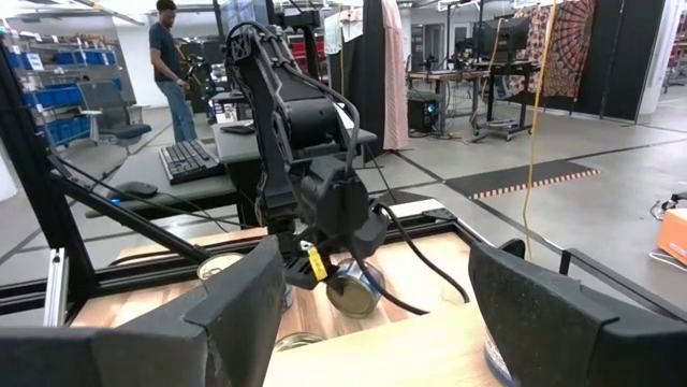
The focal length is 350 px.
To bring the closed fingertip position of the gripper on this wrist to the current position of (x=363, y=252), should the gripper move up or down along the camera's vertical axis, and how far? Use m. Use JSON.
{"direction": "down", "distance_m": 0.052}

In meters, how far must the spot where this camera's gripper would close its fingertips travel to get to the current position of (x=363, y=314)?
0.449

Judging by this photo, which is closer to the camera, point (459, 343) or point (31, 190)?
point (459, 343)

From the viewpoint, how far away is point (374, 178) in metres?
3.494

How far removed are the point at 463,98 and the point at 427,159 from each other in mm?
2146

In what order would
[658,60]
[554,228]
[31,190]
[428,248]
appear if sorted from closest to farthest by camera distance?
[31,190] < [428,248] < [554,228] < [658,60]

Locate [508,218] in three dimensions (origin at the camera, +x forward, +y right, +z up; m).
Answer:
(2.582, 1.191, -0.181)

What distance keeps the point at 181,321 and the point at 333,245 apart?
14.96 inches

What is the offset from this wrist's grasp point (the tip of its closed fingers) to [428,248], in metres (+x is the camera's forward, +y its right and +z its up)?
(0.602, 0.154, -0.093)

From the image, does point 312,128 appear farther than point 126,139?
No

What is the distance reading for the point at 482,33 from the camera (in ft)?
13.786

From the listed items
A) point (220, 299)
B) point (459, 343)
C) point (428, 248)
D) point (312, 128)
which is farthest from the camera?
point (428, 248)

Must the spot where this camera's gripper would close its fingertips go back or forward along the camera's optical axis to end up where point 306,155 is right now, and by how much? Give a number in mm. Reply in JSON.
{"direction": "forward", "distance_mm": 292}

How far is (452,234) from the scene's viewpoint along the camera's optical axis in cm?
75.4

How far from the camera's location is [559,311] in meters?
0.069

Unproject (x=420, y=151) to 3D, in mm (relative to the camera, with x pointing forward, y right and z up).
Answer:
(4322, 894, 537)

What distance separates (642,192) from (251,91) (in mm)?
3424

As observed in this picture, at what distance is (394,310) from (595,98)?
5.898m

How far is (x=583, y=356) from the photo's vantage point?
6.3 centimetres

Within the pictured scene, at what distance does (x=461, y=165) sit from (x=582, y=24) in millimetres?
3107

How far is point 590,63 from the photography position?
194.53 inches

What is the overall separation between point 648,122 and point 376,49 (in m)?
4.118

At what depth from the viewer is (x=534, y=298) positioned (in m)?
0.077

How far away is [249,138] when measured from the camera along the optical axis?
111.8 cm

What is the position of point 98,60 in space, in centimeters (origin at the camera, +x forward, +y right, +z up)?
(477.8, -347.3, 185.4)

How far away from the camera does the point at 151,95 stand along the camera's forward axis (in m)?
5.231

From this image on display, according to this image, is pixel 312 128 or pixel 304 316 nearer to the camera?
pixel 312 128
